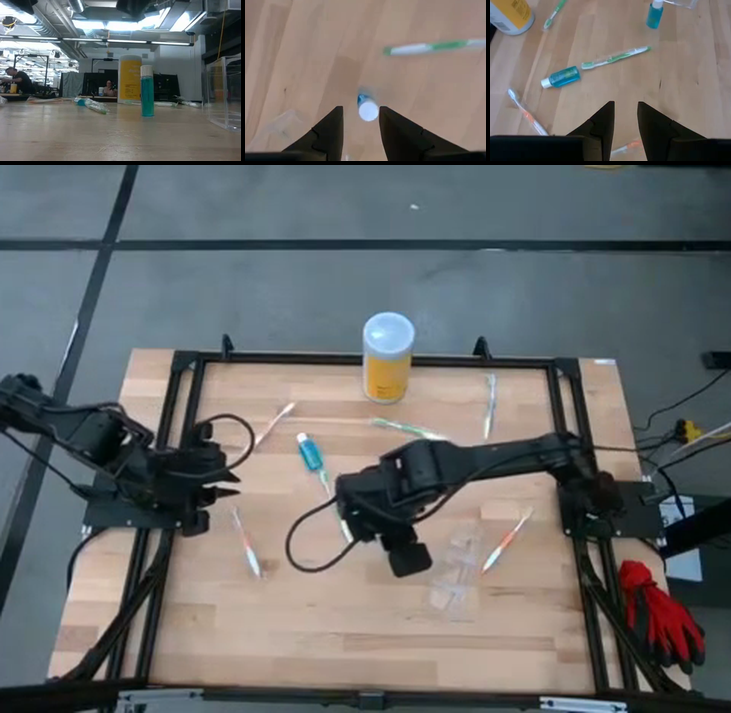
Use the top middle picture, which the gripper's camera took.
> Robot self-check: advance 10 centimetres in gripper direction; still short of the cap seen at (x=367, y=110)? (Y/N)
N
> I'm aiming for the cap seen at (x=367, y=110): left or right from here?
From what I can see, right.
